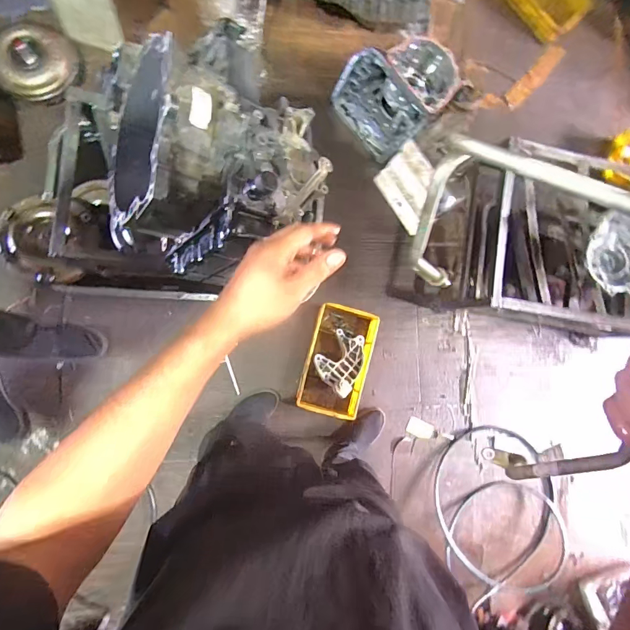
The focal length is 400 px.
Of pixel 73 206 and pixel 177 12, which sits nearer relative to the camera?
pixel 73 206

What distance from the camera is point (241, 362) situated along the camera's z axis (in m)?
1.288

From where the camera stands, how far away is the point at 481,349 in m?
1.433

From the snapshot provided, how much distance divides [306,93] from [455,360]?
3.738 feet

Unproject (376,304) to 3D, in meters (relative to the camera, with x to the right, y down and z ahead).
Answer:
(0.214, -0.038, 1.379)

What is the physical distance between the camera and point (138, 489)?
34.6cm

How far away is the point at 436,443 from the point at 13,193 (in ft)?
5.440

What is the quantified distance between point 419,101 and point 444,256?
20.40 inches

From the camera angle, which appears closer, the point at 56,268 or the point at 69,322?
the point at 56,268

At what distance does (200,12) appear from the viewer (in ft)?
4.341

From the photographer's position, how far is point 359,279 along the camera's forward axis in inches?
55.07

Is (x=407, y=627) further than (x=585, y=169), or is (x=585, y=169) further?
(x=585, y=169)

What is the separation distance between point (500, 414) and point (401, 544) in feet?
4.039

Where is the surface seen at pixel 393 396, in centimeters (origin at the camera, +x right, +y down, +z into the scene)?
(26.3, 27.5, 133.4)

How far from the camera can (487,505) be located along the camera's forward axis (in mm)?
1331

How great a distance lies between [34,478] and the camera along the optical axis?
30.0cm

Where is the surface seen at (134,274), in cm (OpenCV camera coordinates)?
(-52.1, -11.7, 114.7)

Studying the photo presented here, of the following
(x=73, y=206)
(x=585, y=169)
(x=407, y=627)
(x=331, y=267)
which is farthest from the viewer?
(x=585, y=169)

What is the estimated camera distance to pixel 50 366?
4.068ft

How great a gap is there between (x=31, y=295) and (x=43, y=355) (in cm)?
19.5

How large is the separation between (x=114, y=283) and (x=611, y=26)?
2019 millimetres

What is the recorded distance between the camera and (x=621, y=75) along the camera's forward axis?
153.5 centimetres

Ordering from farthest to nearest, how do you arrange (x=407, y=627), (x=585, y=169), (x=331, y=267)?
1. (x=585, y=169)
2. (x=331, y=267)
3. (x=407, y=627)
